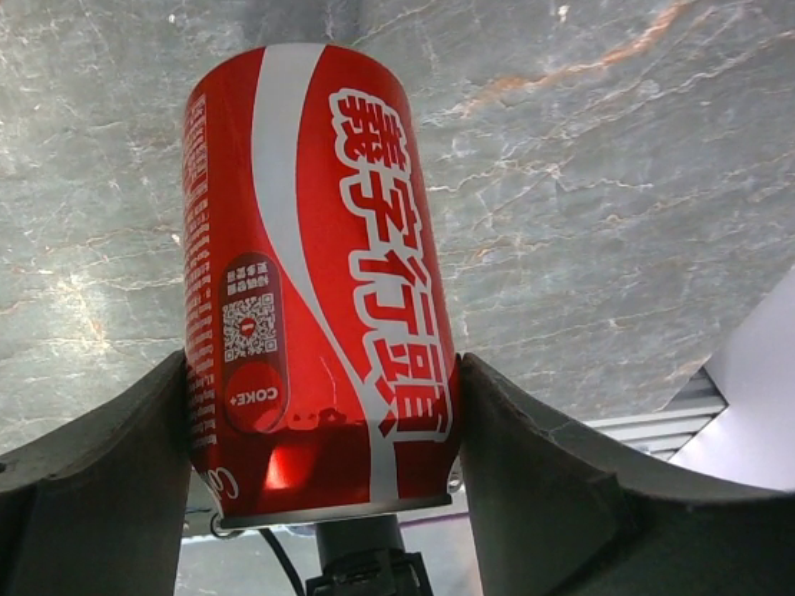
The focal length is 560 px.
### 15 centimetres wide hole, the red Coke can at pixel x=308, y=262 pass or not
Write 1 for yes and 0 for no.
1

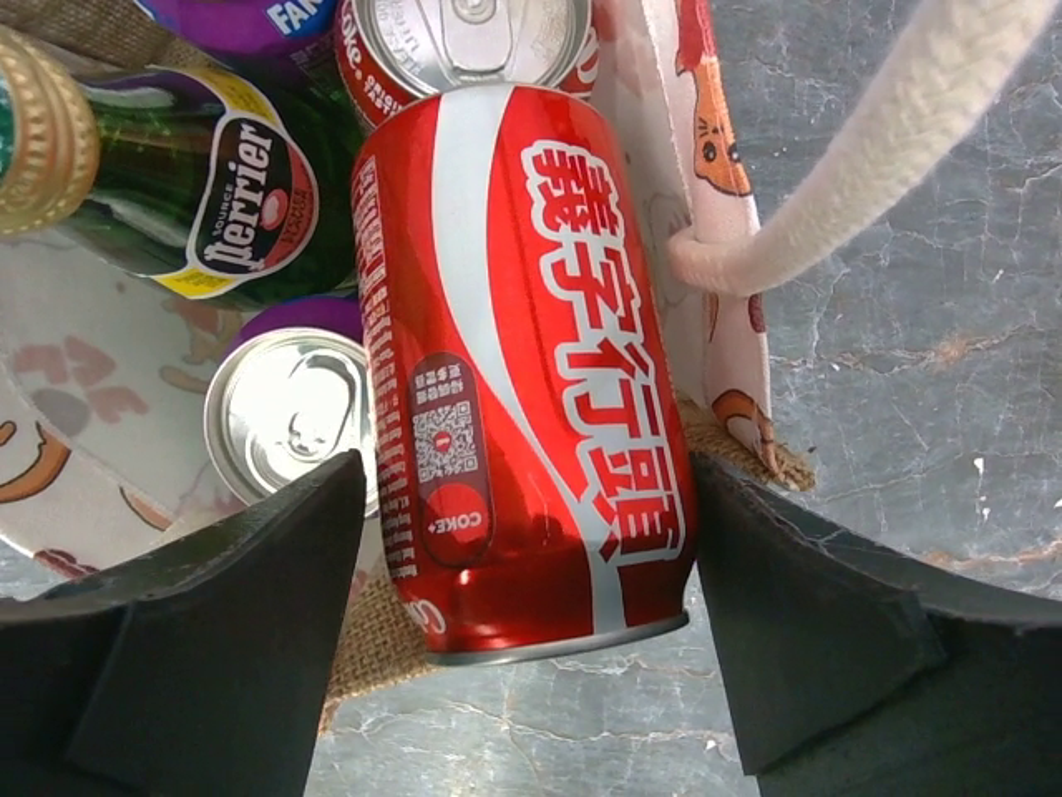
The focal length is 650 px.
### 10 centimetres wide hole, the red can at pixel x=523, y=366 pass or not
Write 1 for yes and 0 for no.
1

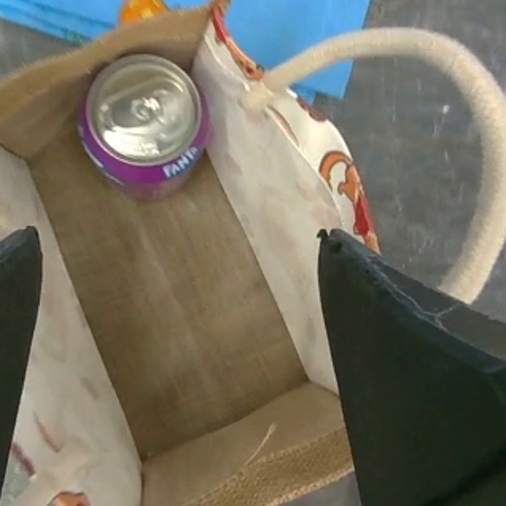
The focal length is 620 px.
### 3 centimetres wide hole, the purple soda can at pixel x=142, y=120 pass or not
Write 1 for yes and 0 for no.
0

